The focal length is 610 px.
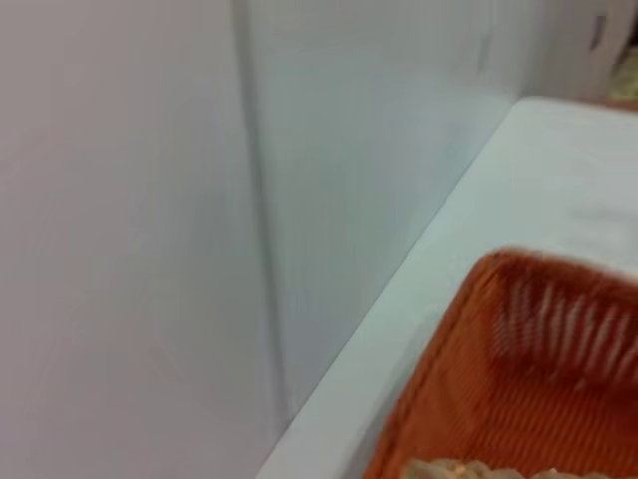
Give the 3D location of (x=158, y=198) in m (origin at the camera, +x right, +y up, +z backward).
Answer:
(-0.066, 0.019, -0.262)

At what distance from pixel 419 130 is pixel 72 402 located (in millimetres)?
352

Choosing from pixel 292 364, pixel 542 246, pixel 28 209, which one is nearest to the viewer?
pixel 28 209

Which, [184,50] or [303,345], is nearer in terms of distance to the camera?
[184,50]

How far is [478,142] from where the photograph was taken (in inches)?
27.03

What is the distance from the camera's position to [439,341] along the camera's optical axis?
40.3 centimetres

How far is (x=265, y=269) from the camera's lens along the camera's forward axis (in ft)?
1.167

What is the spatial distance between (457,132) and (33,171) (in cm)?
46.9

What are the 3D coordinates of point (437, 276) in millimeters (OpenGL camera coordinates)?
(119, -33, -579)

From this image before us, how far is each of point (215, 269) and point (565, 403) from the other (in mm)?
290

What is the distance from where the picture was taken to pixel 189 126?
266mm

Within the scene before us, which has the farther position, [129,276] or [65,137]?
[129,276]

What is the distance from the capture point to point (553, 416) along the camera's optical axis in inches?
17.36

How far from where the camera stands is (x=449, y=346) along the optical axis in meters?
0.400

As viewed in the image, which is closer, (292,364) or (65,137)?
(65,137)

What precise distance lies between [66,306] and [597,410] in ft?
1.232

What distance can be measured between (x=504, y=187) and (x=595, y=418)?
307 millimetres

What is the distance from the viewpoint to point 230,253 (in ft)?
1.050

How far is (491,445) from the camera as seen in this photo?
1.401 ft

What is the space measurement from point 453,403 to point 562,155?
1.409ft

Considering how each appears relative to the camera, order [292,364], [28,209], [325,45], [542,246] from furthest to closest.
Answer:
1. [542,246]
2. [292,364]
3. [325,45]
4. [28,209]

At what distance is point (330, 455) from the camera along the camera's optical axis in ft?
1.454

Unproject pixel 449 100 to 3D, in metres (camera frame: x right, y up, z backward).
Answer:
(0.123, 0.128, -0.551)
